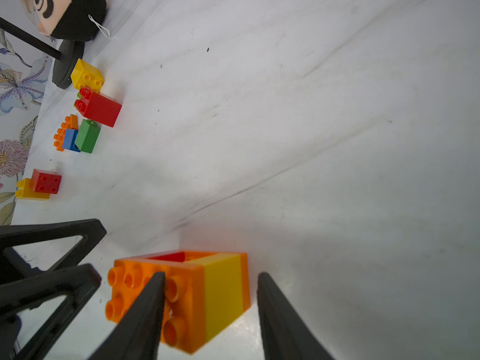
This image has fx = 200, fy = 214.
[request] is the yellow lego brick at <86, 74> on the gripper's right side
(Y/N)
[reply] N
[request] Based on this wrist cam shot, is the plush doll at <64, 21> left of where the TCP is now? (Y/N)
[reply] Y
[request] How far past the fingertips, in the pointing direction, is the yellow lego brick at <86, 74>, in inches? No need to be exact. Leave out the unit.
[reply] 10
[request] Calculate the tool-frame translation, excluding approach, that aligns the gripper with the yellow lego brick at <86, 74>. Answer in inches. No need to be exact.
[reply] 7 to the left, then 3 up
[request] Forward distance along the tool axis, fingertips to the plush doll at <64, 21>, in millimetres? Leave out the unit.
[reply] 321
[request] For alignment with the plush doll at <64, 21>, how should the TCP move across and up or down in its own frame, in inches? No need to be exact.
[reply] 9 to the left, then 6 up
